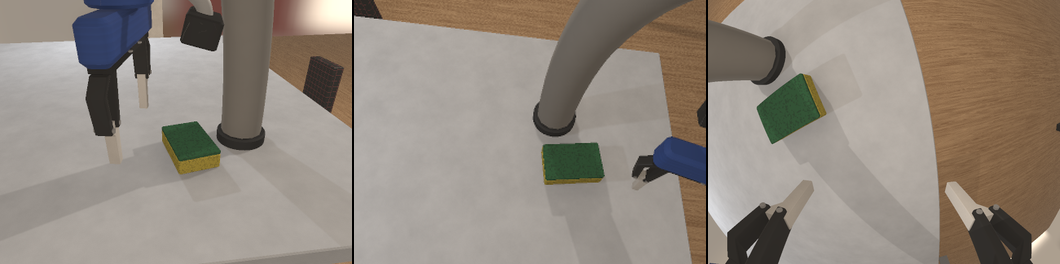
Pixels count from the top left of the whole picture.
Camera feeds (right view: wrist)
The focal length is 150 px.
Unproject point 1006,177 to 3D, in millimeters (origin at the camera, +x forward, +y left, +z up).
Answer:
(1146, -1274, -480)

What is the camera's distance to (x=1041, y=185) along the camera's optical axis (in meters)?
1.24

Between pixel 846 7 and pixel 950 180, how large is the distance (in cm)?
128.0

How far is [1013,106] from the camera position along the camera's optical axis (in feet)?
3.18

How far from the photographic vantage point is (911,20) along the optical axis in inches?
32.23

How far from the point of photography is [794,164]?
0.24 m

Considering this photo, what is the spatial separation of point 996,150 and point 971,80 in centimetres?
66.0

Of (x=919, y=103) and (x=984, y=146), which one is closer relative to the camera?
(x=919, y=103)

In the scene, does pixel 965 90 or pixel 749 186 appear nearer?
pixel 749 186

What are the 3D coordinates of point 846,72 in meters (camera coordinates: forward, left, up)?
(0.208, 0.057, 0.090)

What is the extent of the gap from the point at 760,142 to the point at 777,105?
116 millimetres

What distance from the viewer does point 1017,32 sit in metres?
0.79

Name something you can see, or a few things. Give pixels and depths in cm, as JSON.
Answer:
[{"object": "sponge", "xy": [790, 108], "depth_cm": 18.7}]

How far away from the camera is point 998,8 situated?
73.9 centimetres

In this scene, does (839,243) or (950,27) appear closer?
(839,243)

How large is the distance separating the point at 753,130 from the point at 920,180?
34.9cm

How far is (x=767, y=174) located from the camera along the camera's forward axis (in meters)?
0.25

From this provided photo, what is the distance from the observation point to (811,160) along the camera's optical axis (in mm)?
241
